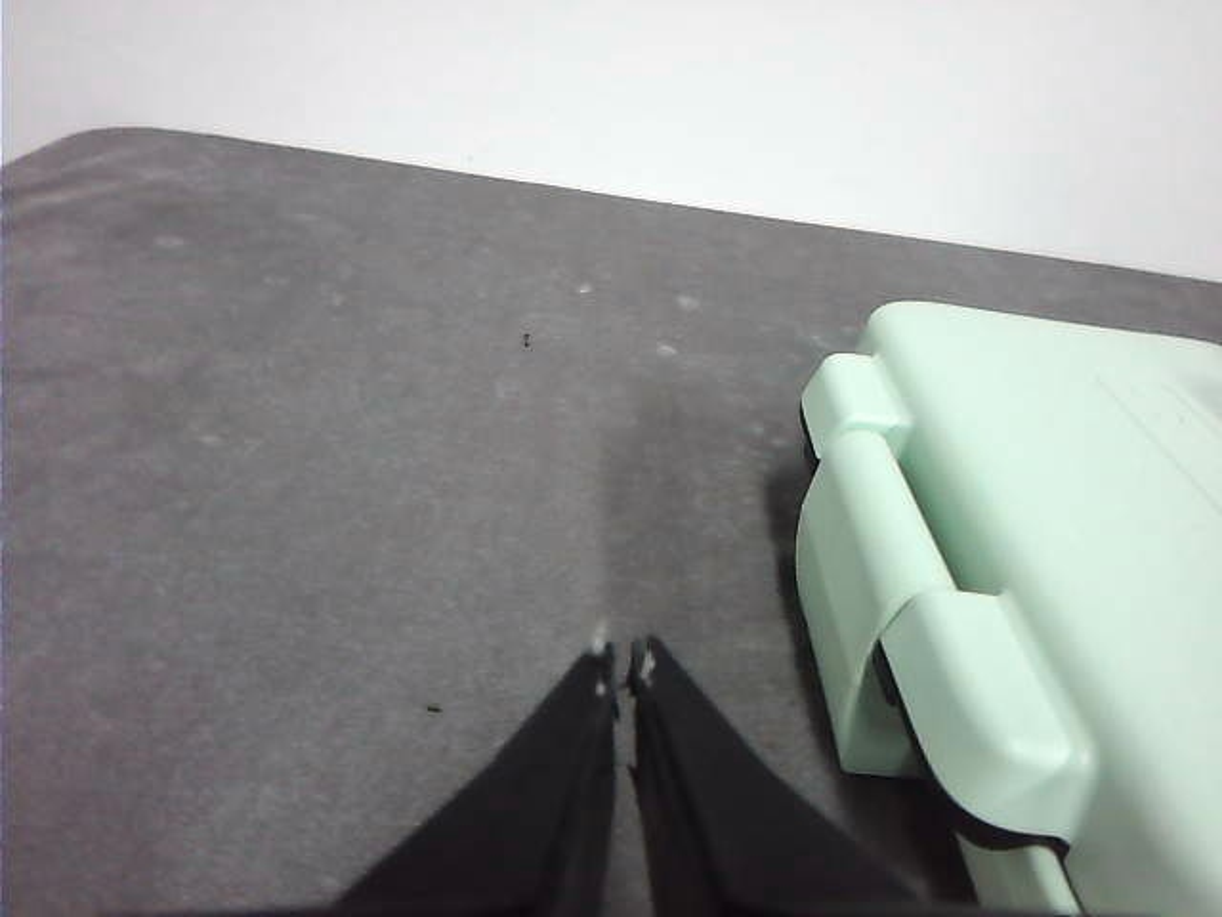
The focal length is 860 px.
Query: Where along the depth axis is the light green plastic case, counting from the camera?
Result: 225 mm
